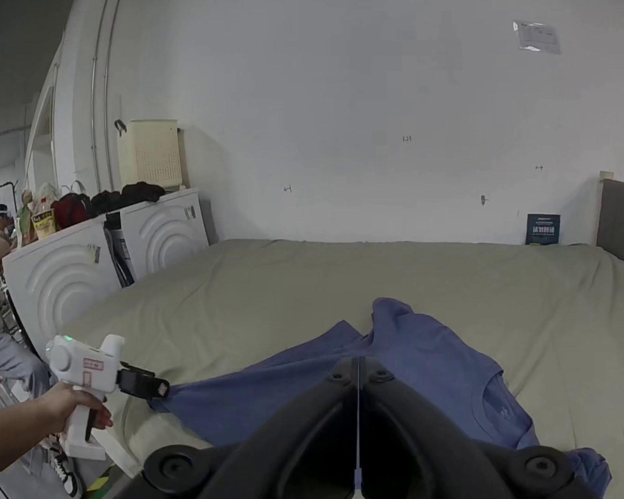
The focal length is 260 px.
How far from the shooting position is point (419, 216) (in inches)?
45.27

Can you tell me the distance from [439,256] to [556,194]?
2.214 feet

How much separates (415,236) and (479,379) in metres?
0.91

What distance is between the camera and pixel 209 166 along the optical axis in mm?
1627

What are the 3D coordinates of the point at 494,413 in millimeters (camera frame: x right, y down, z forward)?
(268, 258, 283)

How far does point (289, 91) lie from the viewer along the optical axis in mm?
1230

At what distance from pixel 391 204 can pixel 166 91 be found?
1875 mm

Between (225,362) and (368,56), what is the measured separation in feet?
4.32

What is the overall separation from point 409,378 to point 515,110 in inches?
45.60

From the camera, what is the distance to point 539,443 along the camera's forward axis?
0.665ft

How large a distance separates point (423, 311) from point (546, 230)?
0.88 m

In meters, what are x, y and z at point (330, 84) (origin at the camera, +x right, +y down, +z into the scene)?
(0.064, -0.808, 1.125)

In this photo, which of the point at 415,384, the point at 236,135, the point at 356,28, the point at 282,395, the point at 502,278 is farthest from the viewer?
the point at 236,135

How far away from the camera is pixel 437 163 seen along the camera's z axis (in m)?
1.04

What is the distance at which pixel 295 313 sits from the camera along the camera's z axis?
0.69 metres

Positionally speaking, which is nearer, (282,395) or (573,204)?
(282,395)

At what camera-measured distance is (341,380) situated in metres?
0.09

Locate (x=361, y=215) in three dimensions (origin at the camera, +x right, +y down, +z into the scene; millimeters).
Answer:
(242, -168, 1278)

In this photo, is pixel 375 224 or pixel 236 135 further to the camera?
pixel 236 135

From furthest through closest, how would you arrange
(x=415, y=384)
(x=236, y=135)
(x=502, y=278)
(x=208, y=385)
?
(x=236, y=135)
(x=502, y=278)
(x=208, y=385)
(x=415, y=384)

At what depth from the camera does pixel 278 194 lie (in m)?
1.46

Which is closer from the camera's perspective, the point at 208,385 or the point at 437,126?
the point at 208,385

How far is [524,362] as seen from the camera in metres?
0.35
